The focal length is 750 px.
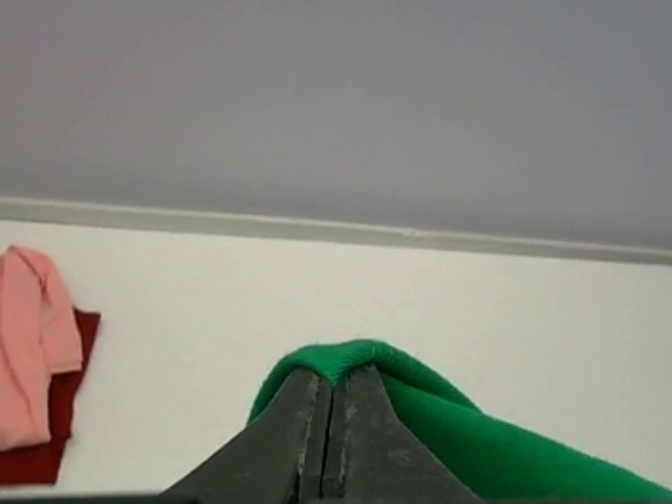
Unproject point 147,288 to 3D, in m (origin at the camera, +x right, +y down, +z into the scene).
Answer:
(-0.202, 0.040, 0.811)

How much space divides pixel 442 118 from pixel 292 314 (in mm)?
273

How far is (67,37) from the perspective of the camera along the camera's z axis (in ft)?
2.391

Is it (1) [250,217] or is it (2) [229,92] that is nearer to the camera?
(2) [229,92]

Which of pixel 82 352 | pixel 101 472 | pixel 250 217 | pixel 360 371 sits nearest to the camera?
pixel 360 371

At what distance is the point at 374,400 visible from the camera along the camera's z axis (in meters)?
0.116

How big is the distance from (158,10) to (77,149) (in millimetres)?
199

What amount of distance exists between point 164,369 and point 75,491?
146mm

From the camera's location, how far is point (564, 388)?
2.672ft

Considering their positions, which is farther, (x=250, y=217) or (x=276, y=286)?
(x=250, y=217)

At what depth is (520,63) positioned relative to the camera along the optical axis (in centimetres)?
78.1

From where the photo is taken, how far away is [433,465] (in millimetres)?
90

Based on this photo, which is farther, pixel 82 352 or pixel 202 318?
pixel 202 318

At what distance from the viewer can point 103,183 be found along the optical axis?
86.8 cm

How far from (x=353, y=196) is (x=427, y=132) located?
0.412 feet

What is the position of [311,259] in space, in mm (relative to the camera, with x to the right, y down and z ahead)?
(-28, 10, 879)

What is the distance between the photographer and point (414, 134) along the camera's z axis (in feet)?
2.767

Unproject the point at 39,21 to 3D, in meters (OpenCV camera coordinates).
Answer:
(-0.276, -0.214, 0.715)

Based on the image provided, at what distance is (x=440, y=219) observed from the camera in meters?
0.951

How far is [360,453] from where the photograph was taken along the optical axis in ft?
0.306

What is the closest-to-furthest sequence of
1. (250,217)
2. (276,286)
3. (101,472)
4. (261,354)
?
(101,472), (261,354), (276,286), (250,217)

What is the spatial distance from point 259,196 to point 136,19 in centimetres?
25.5

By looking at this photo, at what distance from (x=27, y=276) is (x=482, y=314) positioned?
0.493 m
